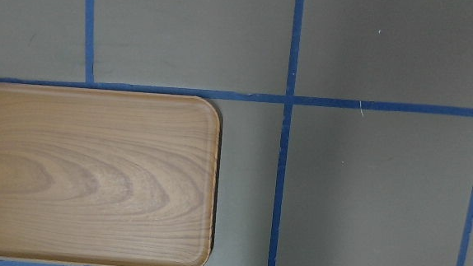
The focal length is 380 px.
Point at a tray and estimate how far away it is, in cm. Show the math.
Pixel: (92, 176)
Edges: (83, 262), (96, 90)
Apparent size = sqrt((96 - 83)^2 + (262 - 90)^2) = 172 px
True size ≈ 22.5 cm
Distance from the camera = focal length * true size / apparent size = 380 * 22.5 / 172 = 49.7 cm
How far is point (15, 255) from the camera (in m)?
0.51
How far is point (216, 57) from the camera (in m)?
0.45
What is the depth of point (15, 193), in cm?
49.1
